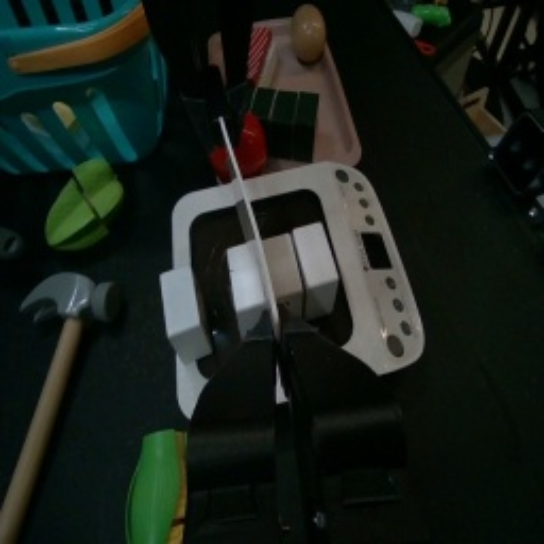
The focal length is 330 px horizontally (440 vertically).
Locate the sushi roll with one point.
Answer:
(245, 277)

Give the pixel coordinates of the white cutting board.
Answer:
[366,251]

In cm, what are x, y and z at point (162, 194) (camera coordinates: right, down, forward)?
(-11.2, -6.1, 33.6)

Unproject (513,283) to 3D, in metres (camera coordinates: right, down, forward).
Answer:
(0.205, 0.006, 0.282)

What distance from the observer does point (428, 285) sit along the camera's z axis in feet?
0.936

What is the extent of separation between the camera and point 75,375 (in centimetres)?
26.0

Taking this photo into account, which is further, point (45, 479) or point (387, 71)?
point (387, 71)

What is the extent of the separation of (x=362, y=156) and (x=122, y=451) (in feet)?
0.990

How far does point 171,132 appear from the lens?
370 mm

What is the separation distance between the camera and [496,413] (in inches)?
9.40

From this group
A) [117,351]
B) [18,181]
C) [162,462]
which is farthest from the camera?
[18,181]

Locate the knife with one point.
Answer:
[243,224]

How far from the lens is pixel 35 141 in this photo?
31.4cm

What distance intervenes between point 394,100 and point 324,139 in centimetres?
9.4

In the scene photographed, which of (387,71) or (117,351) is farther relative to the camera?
(387,71)

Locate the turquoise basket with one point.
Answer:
(81, 86)

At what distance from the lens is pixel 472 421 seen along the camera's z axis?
0.778ft

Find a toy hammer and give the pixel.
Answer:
(71,298)

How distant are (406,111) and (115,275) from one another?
33.6cm

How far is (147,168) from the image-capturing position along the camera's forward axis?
35.0cm

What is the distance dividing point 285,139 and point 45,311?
0.242m

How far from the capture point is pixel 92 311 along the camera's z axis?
26.5cm
